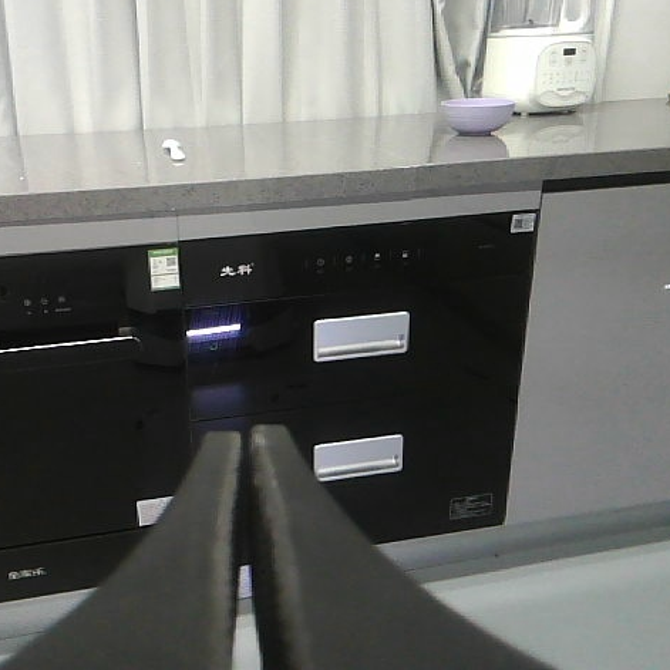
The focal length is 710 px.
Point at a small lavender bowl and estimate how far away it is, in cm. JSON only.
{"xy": [470, 115], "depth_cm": 128.5}
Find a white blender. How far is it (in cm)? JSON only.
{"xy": [538, 61], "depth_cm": 149.5}
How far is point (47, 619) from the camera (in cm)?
127.2
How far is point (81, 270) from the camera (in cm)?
105.4
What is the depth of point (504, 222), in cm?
115.0
